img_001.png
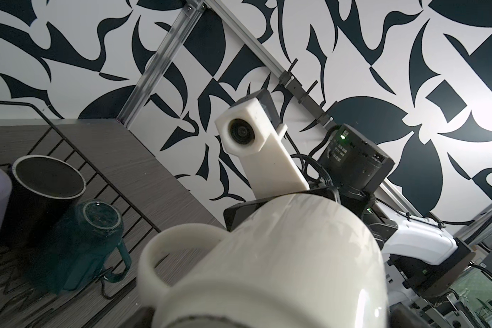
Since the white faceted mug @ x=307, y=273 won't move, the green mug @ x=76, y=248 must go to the right in the image to meet it.
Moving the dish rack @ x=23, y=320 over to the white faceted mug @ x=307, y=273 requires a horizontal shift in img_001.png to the right.
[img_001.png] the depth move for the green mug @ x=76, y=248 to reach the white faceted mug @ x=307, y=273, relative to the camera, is closer
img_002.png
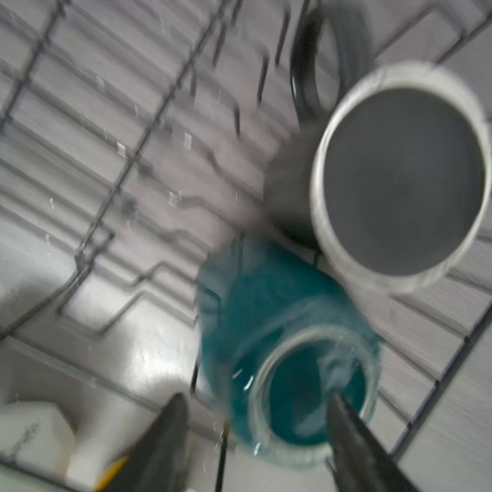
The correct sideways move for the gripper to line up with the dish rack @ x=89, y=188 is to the left.
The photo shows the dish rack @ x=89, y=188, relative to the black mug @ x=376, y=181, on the left.
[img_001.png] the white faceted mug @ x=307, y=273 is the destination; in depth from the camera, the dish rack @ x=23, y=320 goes closer
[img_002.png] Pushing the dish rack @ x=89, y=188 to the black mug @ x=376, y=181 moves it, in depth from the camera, closer
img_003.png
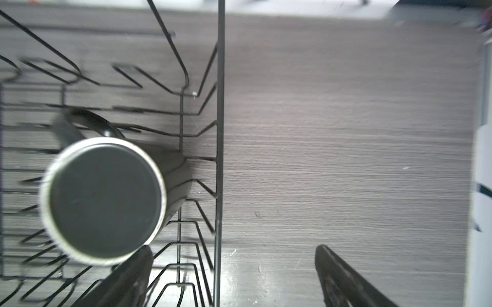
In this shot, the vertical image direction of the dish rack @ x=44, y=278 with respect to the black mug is down.
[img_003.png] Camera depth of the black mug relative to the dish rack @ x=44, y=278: closer.
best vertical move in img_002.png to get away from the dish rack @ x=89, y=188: down
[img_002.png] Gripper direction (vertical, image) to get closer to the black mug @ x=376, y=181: up.
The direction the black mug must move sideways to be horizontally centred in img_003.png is right.
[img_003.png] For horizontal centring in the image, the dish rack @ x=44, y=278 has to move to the right.
